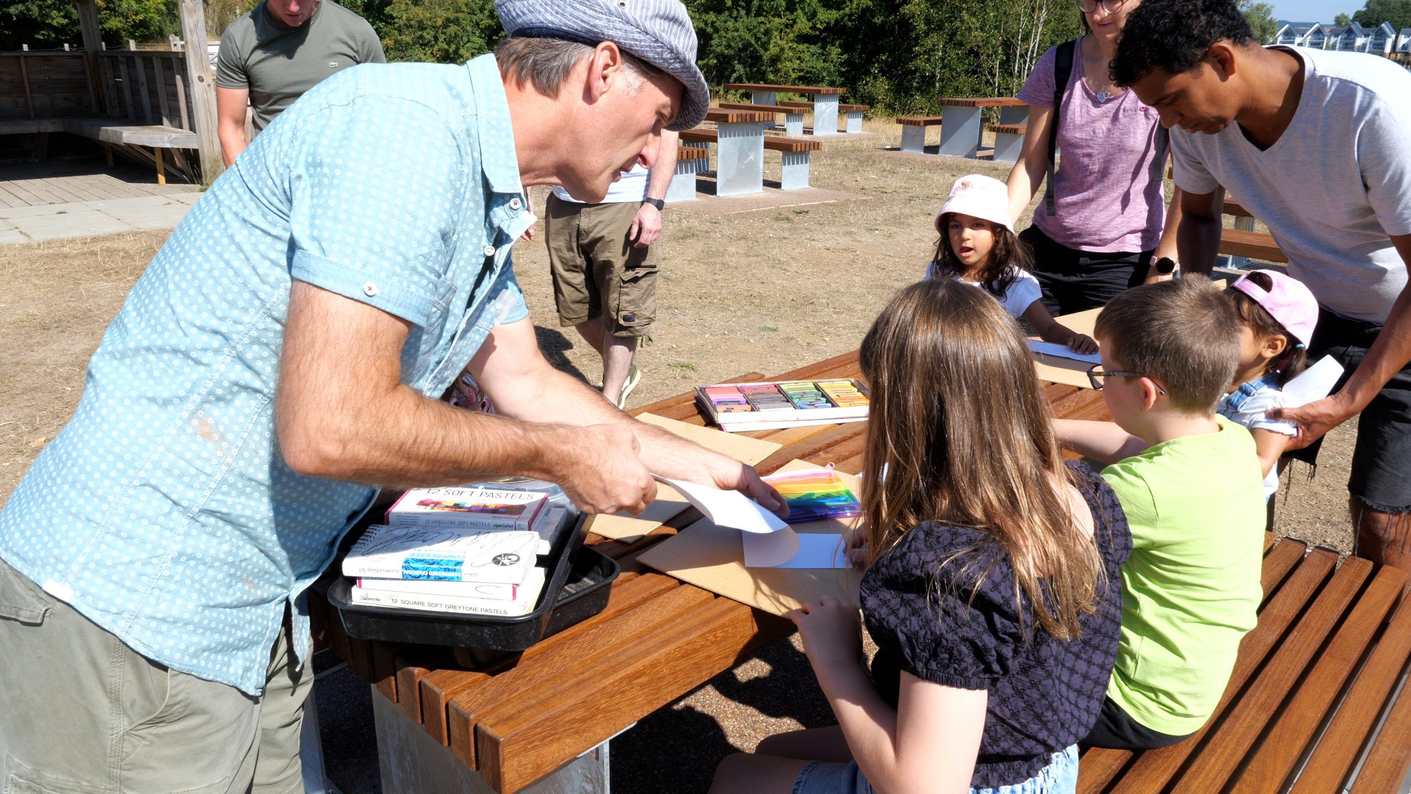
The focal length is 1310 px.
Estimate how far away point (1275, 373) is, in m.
2.822
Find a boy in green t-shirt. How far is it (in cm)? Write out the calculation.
Position in the image: (1174, 506)
Edge pixels: (1170, 282), (1178, 739)
Size in pixels = sqrt((1178 - 1170)**2 + (739 - 282)**2) = 457 px
Real size ~ 71.2 cm
Depth = focal length * real size / size in pixels = 1310 * 71.2 / 457 = 204.1 cm
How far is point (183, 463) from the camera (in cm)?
160.3
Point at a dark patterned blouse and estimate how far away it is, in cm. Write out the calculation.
Position in the image: (998, 639)
Edge pixels: (877, 563), (1099, 707)
Size in pixels = sqrt((1099 - 877)**2 + (707 - 563)**2) = 265 px
Real size ~ 34.5 cm
Depth = focal length * real size / size in pixels = 1310 * 34.5 / 265 = 170.5 cm
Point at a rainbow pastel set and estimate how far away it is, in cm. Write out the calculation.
Position in the image: (784, 403)
Edge pixels: (700, 406), (867, 401)
Size in pixels = sqrt((867 - 700)**2 + (406 - 401)**2) = 167 px
Real size ~ 35.5 cm
Depth = focal length * real size / size in pixels = 1310 * 35.5 / 167 = 278.5 cm
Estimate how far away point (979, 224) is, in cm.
341.1
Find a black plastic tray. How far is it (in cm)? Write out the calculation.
Position in the image: (494, 632)
Edge pixels: (348, 632), (615, 578)
Size in pixels = sqrt((615 - 348)**2 + (632 - 578)**2) = 272 px
Real size ~ 36.3 cm
Depth = focal length * real size / size in pixels = 1310 * 36.3 / 272 = 174.8 cm
